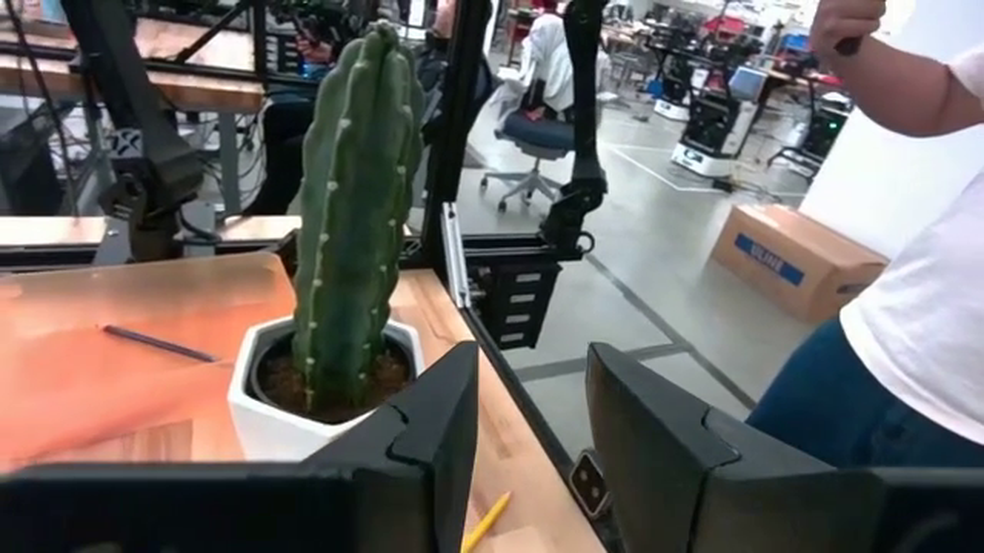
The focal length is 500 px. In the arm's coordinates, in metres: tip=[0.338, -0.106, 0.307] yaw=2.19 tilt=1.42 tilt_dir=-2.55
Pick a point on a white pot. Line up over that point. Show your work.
White pot: pixel (282, 437)
Going straight down, the gripper lands: below the picture
Gap right in the picture ≈ -0.115 m
Gap up in the picture ≈ 0.144 m
Picture right, in the arm's axes = (cos(yaw), sin(yaw)) = (cos(2.19), sin(2.19)) = (-0.580, 0.814)
Picture up, in the arm's axes = (-sin(yaw), cos(yaw)) = (-0.814, -0.580)
Move = gap right × picture right + gap up × picture up = -0.115 × (-0.580, 0.814) + 0.144 × (-0.814, -0.580) = (-0.051, -0.177) m
Goal = tip + move = (0.338, -0.106) + (-0.051, -0.177) = (0.287, -0.283) m
Distance to move = √((-0.051)² + (-0.177)²) = 0.184 m
Lined up before moving (within 0.02 m)? 0.184 ≥ 0.02, so no
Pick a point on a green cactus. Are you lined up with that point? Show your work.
Green cactus: pixel (363, 146)
Going straight down, the gripper lands: below the picture
Gap right in the picture ≈ -0.082 m
Gap up in the picture ≈ 0.183 m
Picture right, in the arm's axes = (cos(yaw), sin(yaw)) = (cos(2.19), sin(2.19)) = (-0.580, 0.814)
Picture up, in the arm's axes = (-sin(yaw), cos(yaw)) = (-0.814, -0.580)
Move = gap right × picture right + gap up × picture up = -0.082 × (-0.580, 0.814) + 0.183 × (-0.814, -0.580) = (-0.101, -0.173) m
Goal = tip + move = (0.338, -0.106) + (-0.101, -0.173) = (0.237, -0.279) m
Distance to move = √((-0.101)² + (-0.173)²) = 0.200 m
Lined up (within 0.02 m)? 0.200 ≥ 0.02, so no
